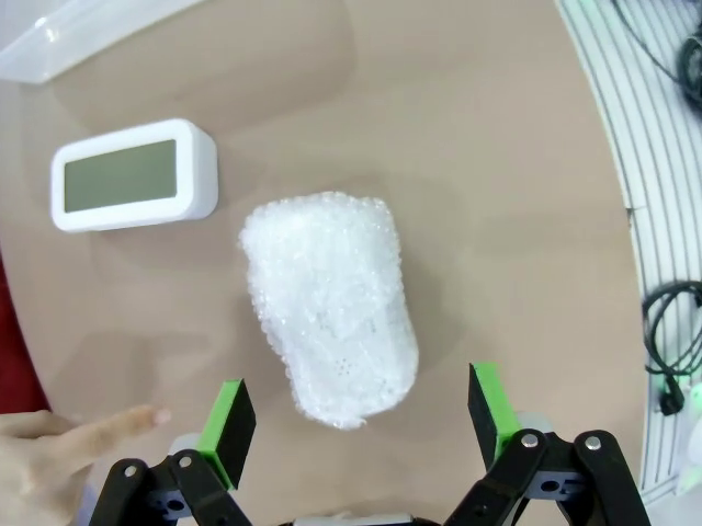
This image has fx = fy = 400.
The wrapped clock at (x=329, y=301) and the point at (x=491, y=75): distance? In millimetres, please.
216
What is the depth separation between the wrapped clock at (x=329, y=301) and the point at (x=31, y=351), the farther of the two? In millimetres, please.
81
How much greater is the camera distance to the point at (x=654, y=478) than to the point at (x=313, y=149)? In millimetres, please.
176
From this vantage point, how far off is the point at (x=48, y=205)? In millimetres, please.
297
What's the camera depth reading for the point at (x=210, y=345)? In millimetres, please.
307
